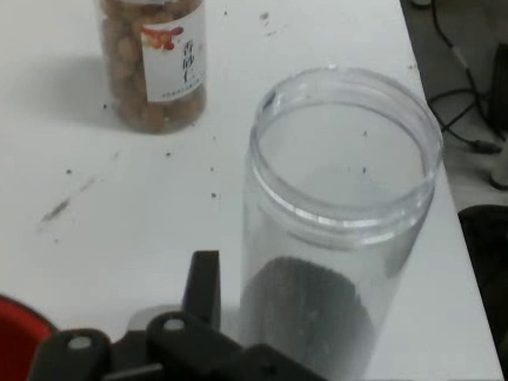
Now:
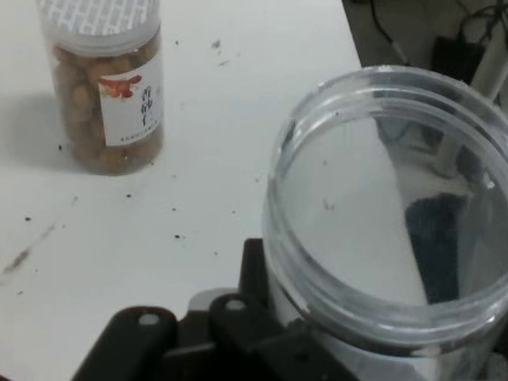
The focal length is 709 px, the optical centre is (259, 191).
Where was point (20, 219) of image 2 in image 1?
[61, 172]
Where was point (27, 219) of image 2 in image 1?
[68, 172]
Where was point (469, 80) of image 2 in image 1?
out of view
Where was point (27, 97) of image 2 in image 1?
[76, 59]
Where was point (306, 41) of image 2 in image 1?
[355, 15]
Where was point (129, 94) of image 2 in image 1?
[171, 46]
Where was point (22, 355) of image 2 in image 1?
[55, 298]
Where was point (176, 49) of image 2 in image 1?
[225, 20]
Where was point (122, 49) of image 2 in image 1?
out of view
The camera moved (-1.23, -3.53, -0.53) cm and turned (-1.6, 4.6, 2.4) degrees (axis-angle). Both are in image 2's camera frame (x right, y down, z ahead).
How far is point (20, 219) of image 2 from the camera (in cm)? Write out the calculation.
In image 1: (61, 172)
Lens distortion: small
Corrected for the turn = (61, 172) rotated by (1.6, -4.6, -2.4) degrees = (-3, 161)
Shift in y = 161 - 219 = -58 px
Pixels from centre = 161 - 191 = -30 px
Depth = (focal length × move down - pixels from centre × move ahead) / shift = (709 × (-3.53) - (-30) × (-0.53)) / (-58) = (-2502.77 - 15.9) / (-58) = -2518.67 / (-58) = 43.4 cm
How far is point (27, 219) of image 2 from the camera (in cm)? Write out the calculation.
In image 1: (68, 172)
Lens distortion: small
Corrected for the turn = (68, 172) rotated by (1.6, -4.6, -2.4) degrees = (4, 161)
Shift in y = 161 - 219 = -58 px
Pixels from centre = 161 - 191 = -30 px
Depth = (focal length × move down - pixels from centre × move ahead) / shift = (709 × (-3.53) - (-30) × (-0.53)) / (-58) = (-2502.77 - 15.9) / (-58) = -2518.67 / (-58) = 43.4 cm
